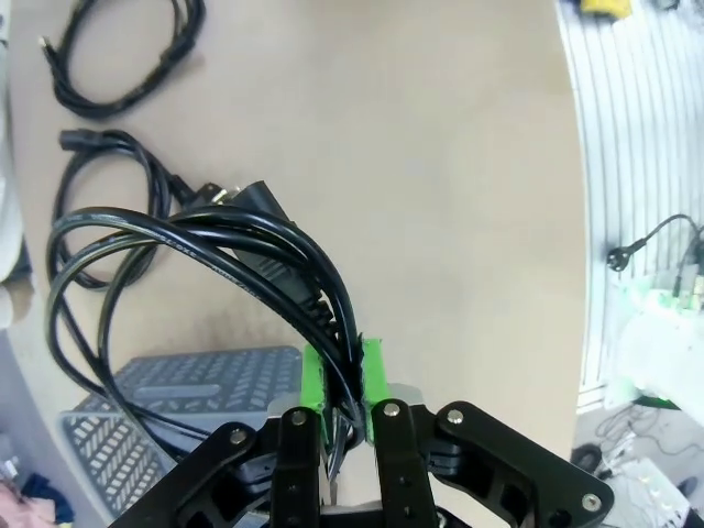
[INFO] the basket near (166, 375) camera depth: 33 cm
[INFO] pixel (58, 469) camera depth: 152 cm
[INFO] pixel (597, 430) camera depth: 151 cm
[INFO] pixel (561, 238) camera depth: 36 cm
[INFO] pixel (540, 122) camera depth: 33 cm
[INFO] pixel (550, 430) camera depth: 42 cm
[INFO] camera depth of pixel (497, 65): 32 cm
